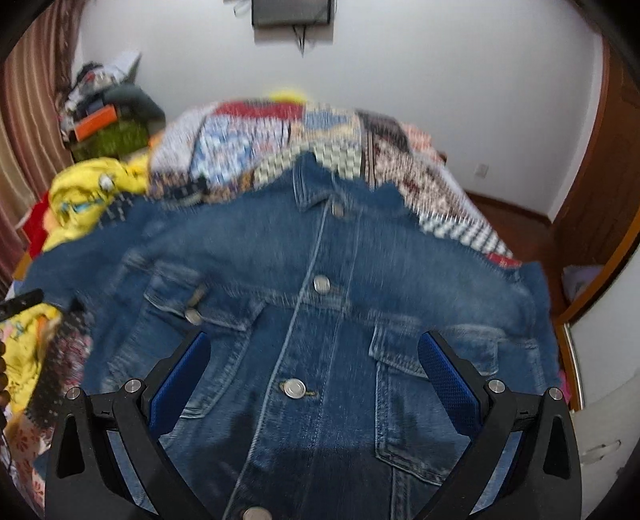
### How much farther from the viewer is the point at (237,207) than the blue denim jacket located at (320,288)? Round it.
7 centimetres

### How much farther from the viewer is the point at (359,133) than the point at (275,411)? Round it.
32 centimetres

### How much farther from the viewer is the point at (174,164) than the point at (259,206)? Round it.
16 centimetres

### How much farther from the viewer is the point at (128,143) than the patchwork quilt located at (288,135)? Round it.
58 centimetres

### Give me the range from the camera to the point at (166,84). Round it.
105 centimetres

